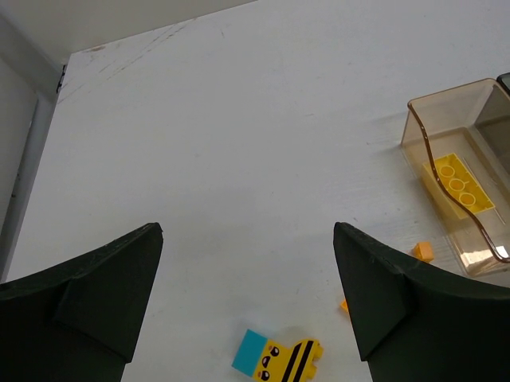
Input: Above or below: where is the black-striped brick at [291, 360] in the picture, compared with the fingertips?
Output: In the picture, the black-striped brick at [291, 360] is below the fingertips.
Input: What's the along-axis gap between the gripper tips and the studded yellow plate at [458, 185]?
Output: Still 104 mm.
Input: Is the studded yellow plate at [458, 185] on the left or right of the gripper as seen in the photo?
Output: It's right for the studded yellow plate at [458, 185].
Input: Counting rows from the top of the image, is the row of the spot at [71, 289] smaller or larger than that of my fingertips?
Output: The row number is larger for the spot at [71, 289].
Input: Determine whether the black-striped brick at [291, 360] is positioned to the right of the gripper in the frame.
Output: yep
